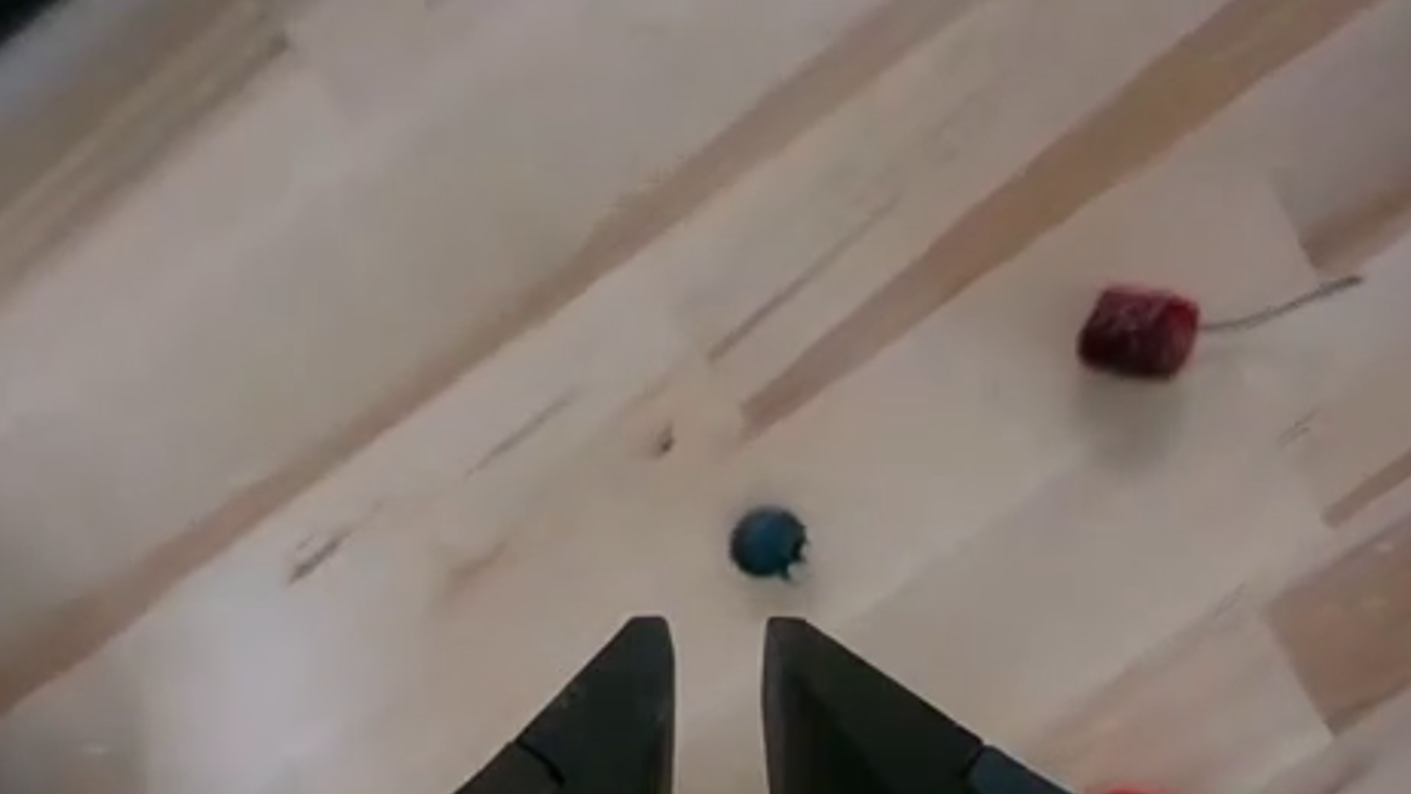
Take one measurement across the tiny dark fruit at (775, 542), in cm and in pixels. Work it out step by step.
Physical span ≈ 1.6 cm
Edge pixels: (728, 542), (807, 542)
Span in pixels = 807 - 728 = 79 px
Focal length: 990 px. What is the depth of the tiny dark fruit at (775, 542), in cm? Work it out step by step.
Depth = focal length · physical span / span in pixels = 990 · 1.6 / 79 = 20.1 cm
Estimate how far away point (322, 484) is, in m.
0.196
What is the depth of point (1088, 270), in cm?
19.7
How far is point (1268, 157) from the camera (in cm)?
19.4
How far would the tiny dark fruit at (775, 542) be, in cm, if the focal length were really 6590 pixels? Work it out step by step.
Depth = focal length · physical span / span in pixels = 6590 · 1.6 / 79 = 133.5 cm
